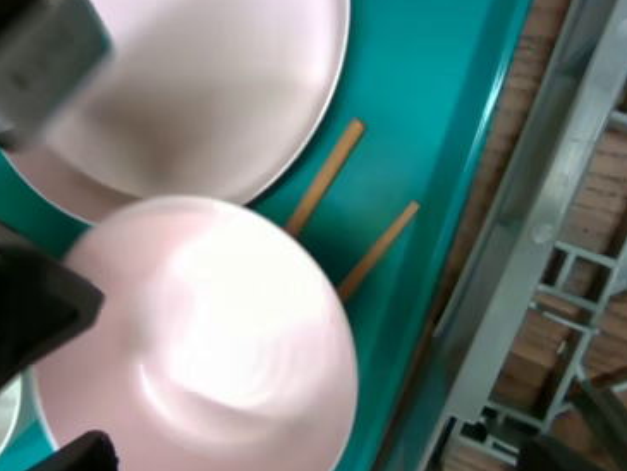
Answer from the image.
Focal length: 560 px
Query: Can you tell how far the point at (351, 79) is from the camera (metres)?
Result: 0.248 m
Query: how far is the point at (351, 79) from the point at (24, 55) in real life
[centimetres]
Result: 14.4 cm
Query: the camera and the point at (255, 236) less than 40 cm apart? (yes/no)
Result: Yes
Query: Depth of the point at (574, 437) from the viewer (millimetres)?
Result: 231 mm
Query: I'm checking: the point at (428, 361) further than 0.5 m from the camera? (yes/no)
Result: No
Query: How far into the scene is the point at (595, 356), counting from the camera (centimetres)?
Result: 22.9 cm
